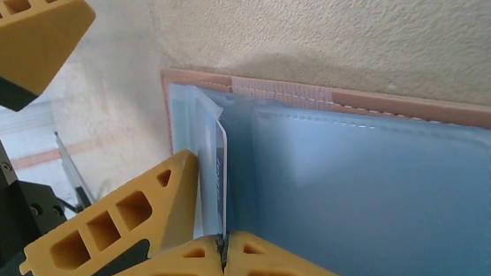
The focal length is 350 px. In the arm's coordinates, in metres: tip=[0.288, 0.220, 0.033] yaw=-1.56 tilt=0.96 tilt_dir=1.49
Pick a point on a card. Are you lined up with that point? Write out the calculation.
Card: at (220, 180)
Going straight down, the gripper lands at: (289, 219)
Offset right in the picture ≈ -0.021 m
Offset up in the picture ≈ 0.007 m
Picture right, in the arm's axes = (cos(yaw), sin(yaw)) = (cos(-1.56), sin(-1.56)) = (0.011, -1.000)
Picture up, in the arm's axes = (-sin(yaw), cos(yaw)) = (1.000, 0.011)
Move = offset right * picture right + offset up * picture up = -0.021 * (0.011, -1.000) + 0.007 * (1.000, 0.011) = (0.007, 0.021) m
Target = tip + move = (0.288, 0.220) + (0.007, 0.021) = (0.295, 0.241) m
Length of the move = sqrt(0.007^2 + 0.021^2) = 0.022 m
Lined up (within 0.02 m)? 0.022 >= 0.02, so no
